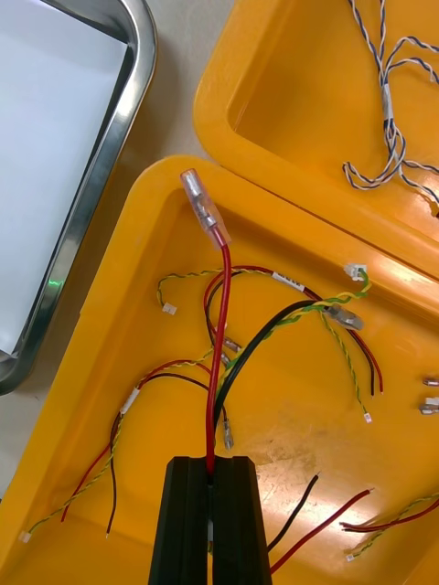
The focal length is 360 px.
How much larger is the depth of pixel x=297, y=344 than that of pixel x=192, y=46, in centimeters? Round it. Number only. 4
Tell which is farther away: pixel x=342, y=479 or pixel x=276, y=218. pixel x=342, y=479
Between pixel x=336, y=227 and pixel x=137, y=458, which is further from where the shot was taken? pixel x=137, y=458
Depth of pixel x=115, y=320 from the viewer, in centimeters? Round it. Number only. 18
